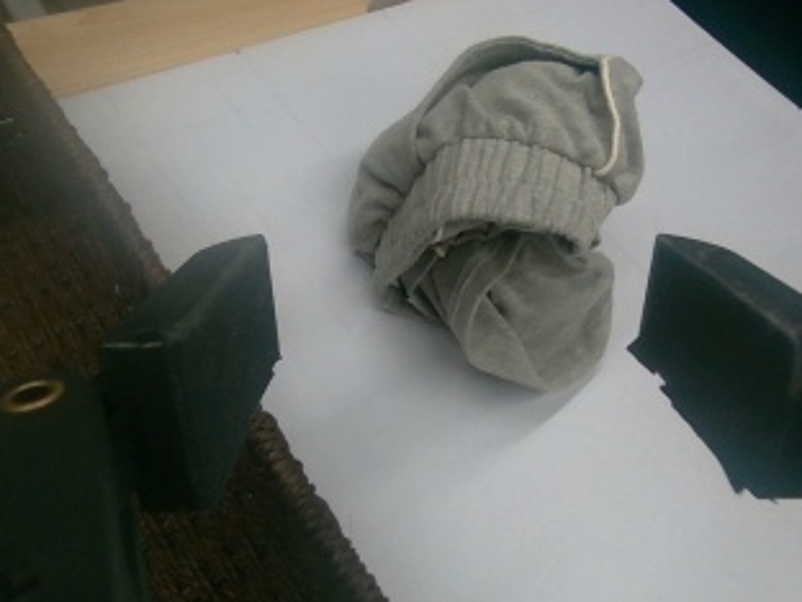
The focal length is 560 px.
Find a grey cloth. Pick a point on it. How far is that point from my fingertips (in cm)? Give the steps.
Where the fingertips would meet: at (457, 284), depth ≈ 10.8 cm
Grey cloth: at (497, 173), depth ≈ 22.6 cm
Ahead = object depth − fingertip depth = 22.6 − 10.8 = 11.8 cm
Right of the fingertips ≈ 2.1 cm
Down from the fingertips ≈ -5.0 cm
Total distance = √(ahead² + right² + down²) = √(11.8² + 2.1² + (-5.0)²) = 13.0 cm
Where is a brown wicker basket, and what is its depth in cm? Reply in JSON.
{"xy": [24, 266], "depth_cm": 26.2}
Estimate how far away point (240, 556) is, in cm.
22.5
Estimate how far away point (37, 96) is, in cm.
17.2
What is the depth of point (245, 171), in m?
0.32
